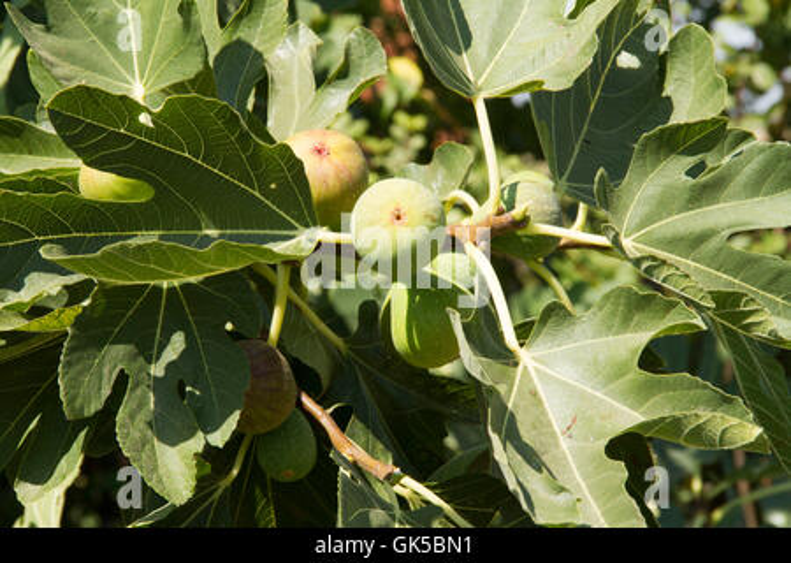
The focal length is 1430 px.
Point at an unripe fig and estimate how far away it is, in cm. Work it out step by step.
Pixel: (331, 171)
Endpoints: (319, 129), (340, 227)
Apparent size = sqrt((340 - 319)^2 + (227 - 129)^2) = 100 px
Physical size: about 4.7 cm
Distance = focal length * physical size / apparent size = 1430 * 4.7 / 100 = 67.2 cm
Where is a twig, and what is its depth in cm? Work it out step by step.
Pixel: (304, 308)
Endpoints: (253, 264), (347, 352)
Apparent size = sqrt((347 - 253)^2 + (352 - 264)^2) = 129 px
Physical size: about 6.4 cm
Distance = focal length * physical size / apparent size = 1430 * 6.4 / 129 = 70.9 cm
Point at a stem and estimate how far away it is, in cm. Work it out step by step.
Pixel: (373, 463)
Endpoints: (299, 398), (471, 526)
Apparent size = sqrt((471 - 299)^2 + (526 - 398)^2) = 214 px
Physical size: about 9.8 cm
Distance = focal length * physical size / apparent size = 1430 * 9.8 / 214 = 65.5 cm
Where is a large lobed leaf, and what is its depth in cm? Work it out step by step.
Pixel: (595, 403)
Endpoints: (489, 424), (739, 400)
Apparent size = sqrt((739 - 489)^2 + (424 - 400)^2) = 251 px
Physical size: about 10.9 cm
Distance = focal length * physical size / apparent size = 1430 * 10.9 / 251 = 62.1 cm
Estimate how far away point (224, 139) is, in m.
0.629
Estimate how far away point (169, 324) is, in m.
0.646
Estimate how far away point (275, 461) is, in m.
0.672
